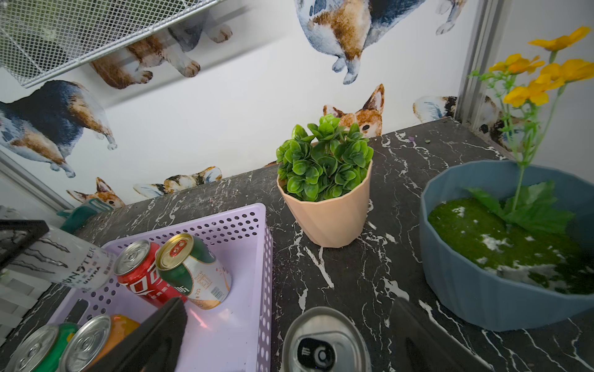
Prompt: The point at (x=340, y=236): less than 400 millimetres from camera? Return a boolean.
Response: true

Prompt: The point at (x=296, y=255): less than 200 millimetres from camera? Return a boolean.
Response: false

Prompt: The point at (x=101, y=331): less than 100 millimetres from camera? Return a boolean.
Response: false

Prompt: The point at (x=400, y=343): less than 60 millimetres from camera? Return a boolean.
Response: false

Prompt: The point at (x=289, y=338): less than 60 millimetres from camera? Return a boolean.
Response: false

